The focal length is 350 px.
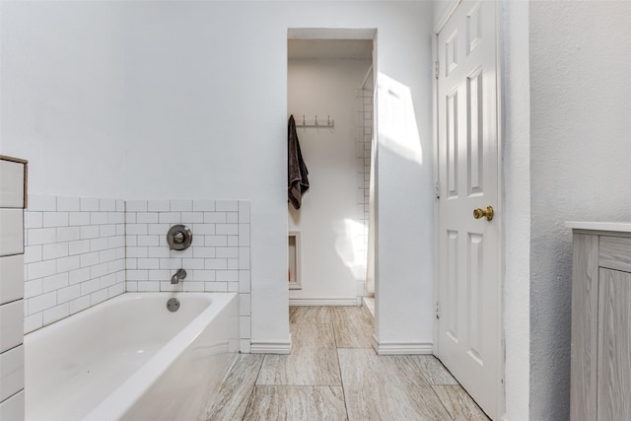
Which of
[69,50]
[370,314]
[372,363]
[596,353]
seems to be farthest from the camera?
[370,314]

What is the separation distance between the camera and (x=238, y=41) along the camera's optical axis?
7.26 feet

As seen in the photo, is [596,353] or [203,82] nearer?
[596,353]

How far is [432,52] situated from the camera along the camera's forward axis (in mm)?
2188

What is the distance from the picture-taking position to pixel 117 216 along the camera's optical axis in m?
2.15

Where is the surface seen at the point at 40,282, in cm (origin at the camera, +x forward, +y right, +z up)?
(154, -121, -32)

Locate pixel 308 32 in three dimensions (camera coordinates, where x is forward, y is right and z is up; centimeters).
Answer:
(226, -5, 115)

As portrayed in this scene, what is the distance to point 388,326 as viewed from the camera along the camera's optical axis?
219 cm

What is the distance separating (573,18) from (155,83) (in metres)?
2.18

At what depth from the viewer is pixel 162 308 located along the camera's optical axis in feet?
7.02

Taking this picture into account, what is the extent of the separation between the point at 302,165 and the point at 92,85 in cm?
173

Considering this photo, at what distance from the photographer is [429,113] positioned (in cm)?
220

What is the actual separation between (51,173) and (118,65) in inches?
35.5

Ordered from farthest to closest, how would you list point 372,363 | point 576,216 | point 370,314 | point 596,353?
point 370,314 > point 372,363 > point 576,216 > point 596,353

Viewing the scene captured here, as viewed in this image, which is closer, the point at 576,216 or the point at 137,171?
the point at 576,216

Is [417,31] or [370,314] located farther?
[370,314]

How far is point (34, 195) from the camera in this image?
4.94ft

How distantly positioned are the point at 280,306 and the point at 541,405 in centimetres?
142

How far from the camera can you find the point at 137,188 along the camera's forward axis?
224 centimetres

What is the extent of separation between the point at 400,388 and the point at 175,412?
3.61ft

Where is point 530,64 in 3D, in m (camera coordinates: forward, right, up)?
(1.26, 0.78, 0.53)

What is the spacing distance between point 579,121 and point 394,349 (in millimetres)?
1561

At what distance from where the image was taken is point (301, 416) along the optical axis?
4.98ft
